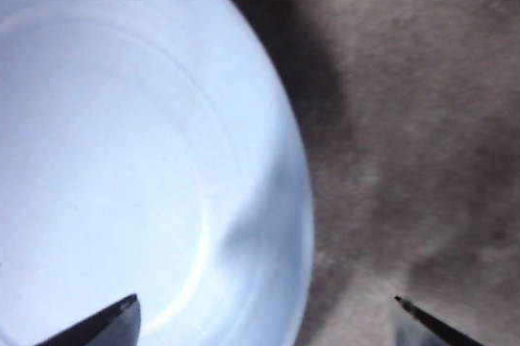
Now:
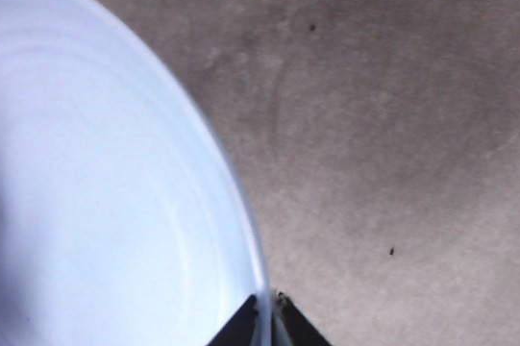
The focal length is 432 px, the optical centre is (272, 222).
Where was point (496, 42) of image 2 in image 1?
out of view
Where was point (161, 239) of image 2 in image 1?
out of view
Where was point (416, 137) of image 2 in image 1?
out of view
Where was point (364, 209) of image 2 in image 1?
out of view
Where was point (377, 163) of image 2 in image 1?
out of view
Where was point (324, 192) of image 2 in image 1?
out of view
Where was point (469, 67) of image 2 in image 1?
out of view
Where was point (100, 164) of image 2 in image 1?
out of view
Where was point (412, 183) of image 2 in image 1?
out of view
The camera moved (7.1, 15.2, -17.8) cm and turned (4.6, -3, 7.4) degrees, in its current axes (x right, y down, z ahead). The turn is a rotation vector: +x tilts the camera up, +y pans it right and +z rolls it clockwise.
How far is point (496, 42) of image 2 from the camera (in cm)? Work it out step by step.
Match in image 1: out of view, so can't triangulate
Depth: about 27.2 cm
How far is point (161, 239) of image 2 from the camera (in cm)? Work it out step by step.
Match in image 1: out of view, so can't triangulate
Depth: about 17.6 cm
